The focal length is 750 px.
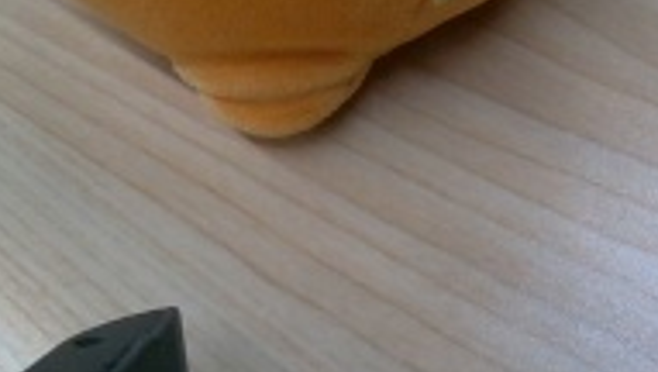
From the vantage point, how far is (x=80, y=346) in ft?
0.26

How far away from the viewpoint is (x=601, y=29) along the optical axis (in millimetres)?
131

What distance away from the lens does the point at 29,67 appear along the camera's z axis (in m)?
0.15

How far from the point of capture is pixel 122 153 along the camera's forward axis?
134 mm

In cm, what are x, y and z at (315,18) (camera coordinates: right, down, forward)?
(-0.1, -2.2, 10.4)

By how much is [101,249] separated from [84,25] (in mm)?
49

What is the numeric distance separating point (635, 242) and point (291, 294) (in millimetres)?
52

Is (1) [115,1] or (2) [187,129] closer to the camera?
(1) [115,1]

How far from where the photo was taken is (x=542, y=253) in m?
0.11

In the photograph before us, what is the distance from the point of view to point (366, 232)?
0.12 meters

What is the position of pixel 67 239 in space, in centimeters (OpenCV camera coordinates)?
(-3.9, 0.9, 12.7)

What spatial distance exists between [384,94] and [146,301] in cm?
5.1

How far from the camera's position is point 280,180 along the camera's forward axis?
12.5cm

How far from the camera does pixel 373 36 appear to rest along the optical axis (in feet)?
0.36

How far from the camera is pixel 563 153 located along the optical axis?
0.12 m

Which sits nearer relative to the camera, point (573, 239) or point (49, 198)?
point (573, 239)

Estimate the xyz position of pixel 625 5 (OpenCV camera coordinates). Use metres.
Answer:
(0.054, -0.033, 0.133)

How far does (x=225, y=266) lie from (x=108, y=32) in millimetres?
56

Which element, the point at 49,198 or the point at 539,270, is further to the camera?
the point at 49,198

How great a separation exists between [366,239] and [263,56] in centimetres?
3.0

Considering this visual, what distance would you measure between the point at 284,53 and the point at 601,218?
2.07 inches
